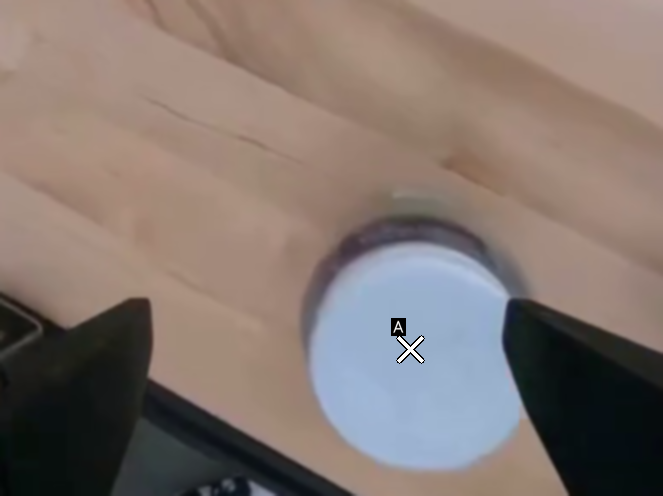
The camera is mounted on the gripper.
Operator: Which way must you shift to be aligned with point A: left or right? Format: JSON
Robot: {"value": "right"}
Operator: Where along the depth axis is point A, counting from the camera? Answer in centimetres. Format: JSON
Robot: {"value_cm": 12.4}
